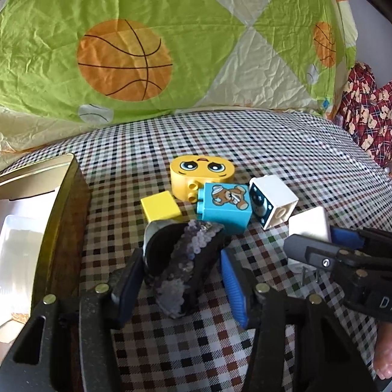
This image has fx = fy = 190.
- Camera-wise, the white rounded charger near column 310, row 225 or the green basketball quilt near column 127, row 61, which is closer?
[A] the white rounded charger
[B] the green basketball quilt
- A
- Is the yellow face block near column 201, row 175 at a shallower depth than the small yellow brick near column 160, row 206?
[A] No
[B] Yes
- A
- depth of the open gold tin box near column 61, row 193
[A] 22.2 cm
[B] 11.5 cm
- B
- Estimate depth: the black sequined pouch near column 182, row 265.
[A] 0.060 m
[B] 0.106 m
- B
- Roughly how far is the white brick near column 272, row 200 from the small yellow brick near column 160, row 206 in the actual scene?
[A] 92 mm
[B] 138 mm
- A
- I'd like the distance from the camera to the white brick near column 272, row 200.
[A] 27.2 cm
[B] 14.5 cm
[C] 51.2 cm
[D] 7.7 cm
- B
